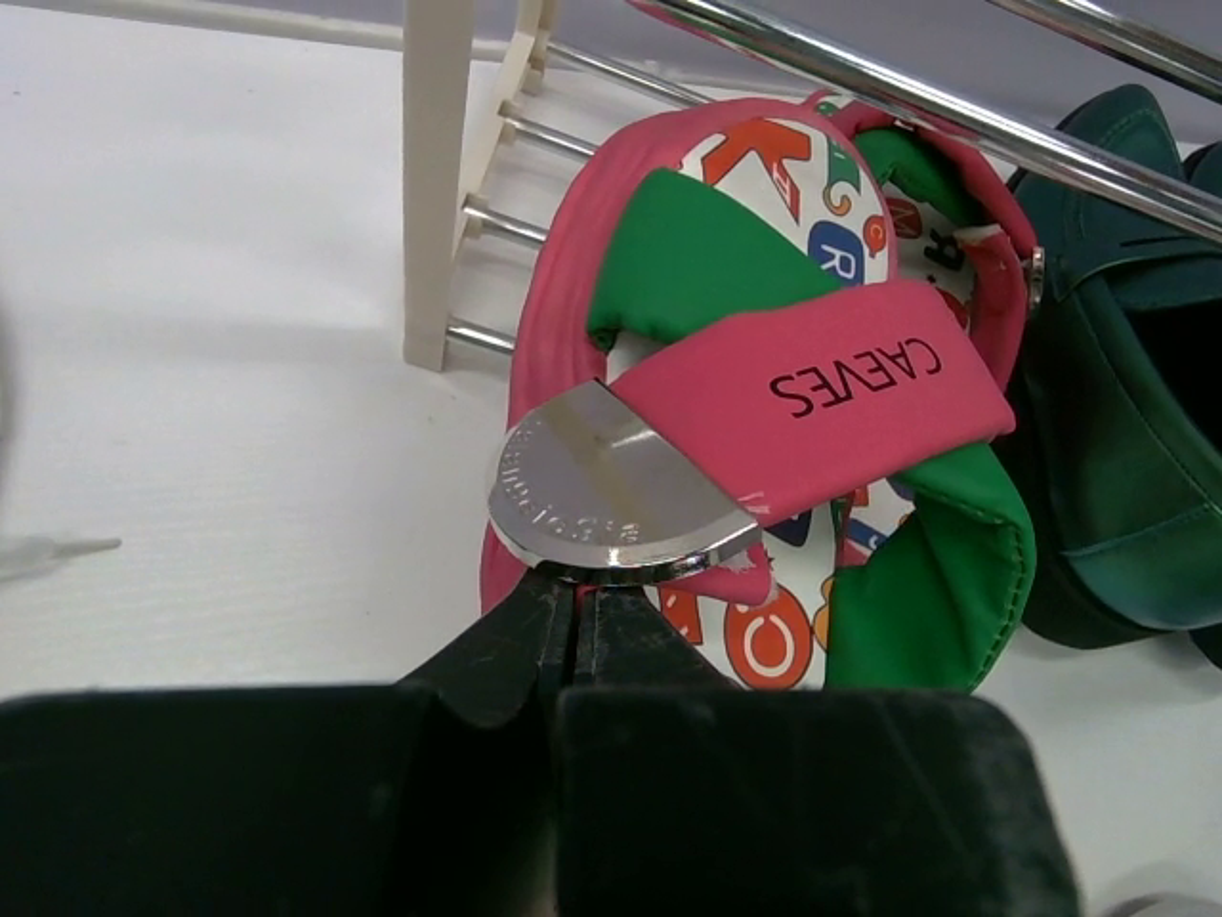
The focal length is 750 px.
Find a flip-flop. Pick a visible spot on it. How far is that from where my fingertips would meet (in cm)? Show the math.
Where the fingertips would meet: pixel (586, 550), depth ≈ 14.9 cm
Flip-flop: pixel (778, 396), depth ≈ 13.9 cm
Forward = object depth − fingertip depth = 13.9 − 14.9 = -1.0 cm
Right of the fingertips ≈ 3.6 cm
Down from the fingertips ≈ -3.0 cm
Straight-line distance = √(forward² + right² + down²) = √((-1.0)² + 3.6² + (-3.0)²) = 4.8 cm
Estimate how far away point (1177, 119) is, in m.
0.516
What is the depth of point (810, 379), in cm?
14.2
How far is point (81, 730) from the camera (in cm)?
3.3
